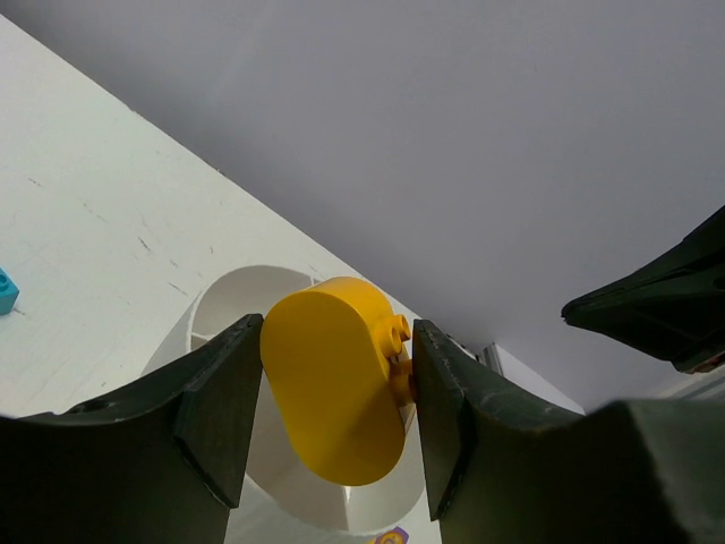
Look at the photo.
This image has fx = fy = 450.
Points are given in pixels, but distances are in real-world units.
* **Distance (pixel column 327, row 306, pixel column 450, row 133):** 42.1 cm
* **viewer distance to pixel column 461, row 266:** 59.4 cm
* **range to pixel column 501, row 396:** 8.2 cm
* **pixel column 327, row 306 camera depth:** 13.4 cm
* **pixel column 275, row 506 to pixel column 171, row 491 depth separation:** 9.1 cm
